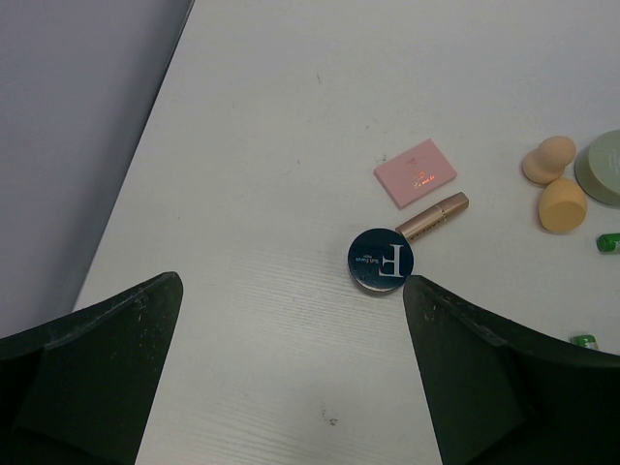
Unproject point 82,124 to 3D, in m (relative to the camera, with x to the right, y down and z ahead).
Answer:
(-0.235, -0.120, 0.395)

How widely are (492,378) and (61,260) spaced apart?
1.449 ft

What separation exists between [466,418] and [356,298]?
284 millimetres

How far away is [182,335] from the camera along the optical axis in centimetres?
37.9

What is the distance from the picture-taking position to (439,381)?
112mm

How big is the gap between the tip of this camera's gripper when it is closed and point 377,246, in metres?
0.23

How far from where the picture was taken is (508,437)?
75 millimetres

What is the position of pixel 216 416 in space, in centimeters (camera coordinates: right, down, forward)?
(-8.4, 16.7, 35.4)

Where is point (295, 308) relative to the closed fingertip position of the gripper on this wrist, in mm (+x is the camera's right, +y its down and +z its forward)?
(-5, 53, 229)

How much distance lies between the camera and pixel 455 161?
16.32 inches

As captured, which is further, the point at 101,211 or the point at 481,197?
the point at 101,211

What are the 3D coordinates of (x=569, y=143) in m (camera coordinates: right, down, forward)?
(0.253, -0.091, 0.359)

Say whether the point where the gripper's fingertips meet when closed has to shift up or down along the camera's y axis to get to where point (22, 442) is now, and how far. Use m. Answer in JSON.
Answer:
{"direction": "down", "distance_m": 0.021}

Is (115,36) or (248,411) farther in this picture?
(115,36)

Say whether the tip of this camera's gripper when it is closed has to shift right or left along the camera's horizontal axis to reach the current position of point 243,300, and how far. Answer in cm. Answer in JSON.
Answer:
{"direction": "left", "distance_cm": 5.8}

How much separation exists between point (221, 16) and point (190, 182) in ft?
0.80

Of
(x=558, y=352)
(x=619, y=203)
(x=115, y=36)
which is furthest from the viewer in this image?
(x=115, y=36)

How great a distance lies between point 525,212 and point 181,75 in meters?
0.43

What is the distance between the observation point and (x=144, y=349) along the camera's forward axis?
4.63 inches

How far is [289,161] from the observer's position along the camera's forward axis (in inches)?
16.85

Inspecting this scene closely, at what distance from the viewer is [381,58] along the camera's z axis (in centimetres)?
46.2

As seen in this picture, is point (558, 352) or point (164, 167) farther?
point (164, 167)

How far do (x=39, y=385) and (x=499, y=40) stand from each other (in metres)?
0.55

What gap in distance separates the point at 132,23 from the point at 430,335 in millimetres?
487

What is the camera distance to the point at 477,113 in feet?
1.41

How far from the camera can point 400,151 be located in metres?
0.42

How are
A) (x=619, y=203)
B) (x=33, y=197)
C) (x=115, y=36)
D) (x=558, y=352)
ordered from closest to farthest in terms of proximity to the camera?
(x=558, y=352), (x=33, y=197), (x=619, y=203), (x=115, y=36)
